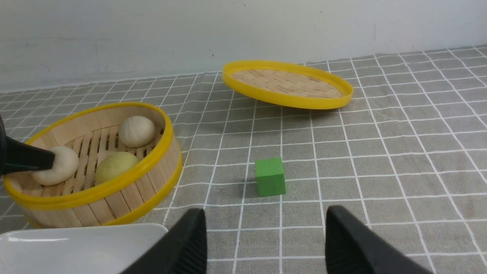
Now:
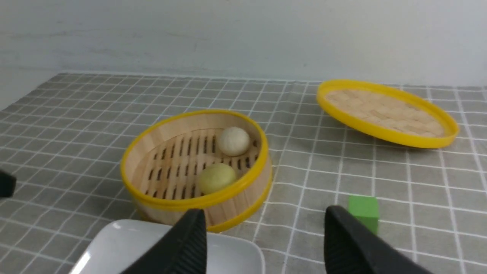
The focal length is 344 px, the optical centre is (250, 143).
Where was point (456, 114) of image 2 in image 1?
[352, 80]
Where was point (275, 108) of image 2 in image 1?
[185, 99]
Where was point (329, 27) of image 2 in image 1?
[226, 13]
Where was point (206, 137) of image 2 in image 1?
[108, 135]
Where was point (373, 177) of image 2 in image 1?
[280, 144]
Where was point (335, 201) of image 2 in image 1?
[246, 172]
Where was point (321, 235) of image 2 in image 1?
[233, 205]
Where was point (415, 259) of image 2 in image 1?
[321, 207]
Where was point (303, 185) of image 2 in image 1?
[215, 164]
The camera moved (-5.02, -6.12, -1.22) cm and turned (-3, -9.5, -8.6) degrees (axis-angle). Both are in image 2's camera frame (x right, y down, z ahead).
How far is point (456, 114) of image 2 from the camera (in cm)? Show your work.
Same point in image 1: (352, 80)
Lens distortion: small
Corrected for the turn = (352, 80) rotated by (3, 9.5, 8.6) degrees = (430, 78)
Shift in y = 78 - 114 = -36 px
Pixels from centre = 78 - 143 = -65 px
Depth = (focal length · move down - pixels from centre · move ahead) / shift = (344 · (-6.12) - (-65) · (-1.22)) / (-36) = (-2105.28 - 79.3) / (-36) = -2184.58 / (-36) = 60.7 cm
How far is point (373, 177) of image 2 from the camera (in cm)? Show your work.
Same point in image 1: (280, 144)
Lens distortion: small
Corrected for the turn = (280, 144) rotated by (3, 9.5, 8.6) degrees = (340, 135)
Shift in y = 135 - 177 = -42 px
Pixels from centre = 135 - 143 = -8 px
Depth = (focal length · move down - pixels from centre · move ahead) / shift = (344 · (-6.12) - (-8) · (-1.22)) / (-42) = (-2105.28 - 9.76) / (-42) = -2115.04 / (-42) = 50.4 cm
